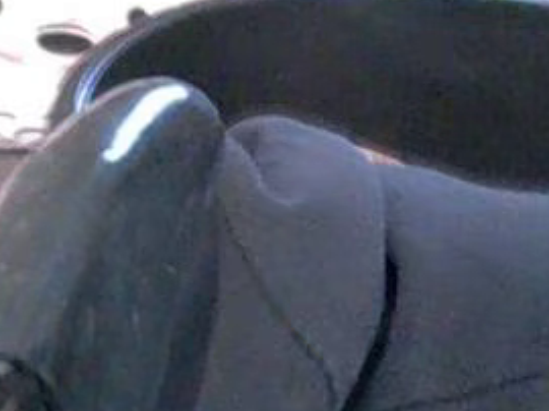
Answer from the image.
which is nearer, the spot at pixel (208, 125) or the spot at pixel (53, 212)
Tell me briefly.

That's the spot at pixel (53, 212).

distance the spot at pixel (106, 121) and the spot at pixel (539, 385)
No need to be exact. Tell me briefly.

It's about 9 centimetres.

How far apart, point to point, are the spot at pixel (53, 212) and the spot at pixel (501, 239)? No need to be exact. Tell me briefly.

10 centimetres or so.

Estimate the distance between the camera and the spot at pixel (391, 348). No need to be exact. Tell me briefly.

It's roughly 14 centimetres from the lens.

At what distance from the camera does the spot at pixel (501, 239) appear? No need to be exact. Tell me briefly.

Roughly 15 centimetres.

the spot at pixel (106, 121) or the spot at pixel (539, 385) nearer to camera
Tell me briefly.

The spot at pixel (106, 121), by the look of it.

How much distance separates the camera from the spot at pixel (301, 226)? No need to be exact. Tell me briefly.

Estimated at 13 centimetres.

Estimate the true distance between the spot at pixel (208, 125) and the spot at pixel (301, 226). No need to be exact. Tell me briefly.

I'd say 4 centimetres.

